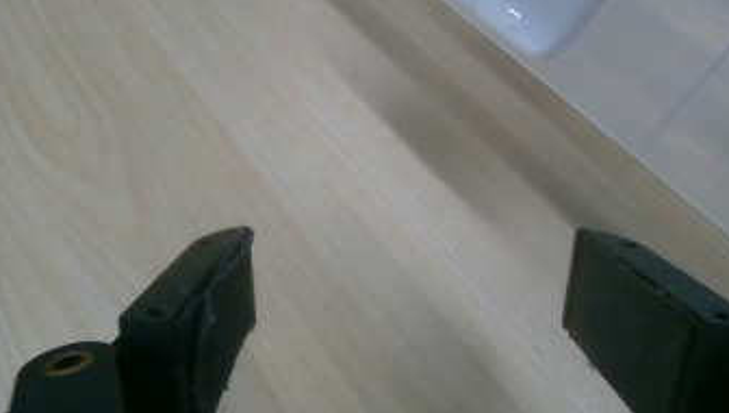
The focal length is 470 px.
Tell me: pixel 280,44 or pixel 612,322, which is nearer the camera?
pixel 612,322
Depth estimate for the box wall @ 664,81, please. I need it in m.
0.178 metres
i need the depth for pixel 550,259
I need it in m.
0.151 metres
Looking at this photo, what's the depth of pixel 421,370 in m?
0.138 metres
Looking at this photo, what's the depth of pixel 625,342 in m?
0.080 metres
Would you say pixel 35,131 is behind pixel 437,279, depth-wise, from the camera's view? Return a boolean.
true
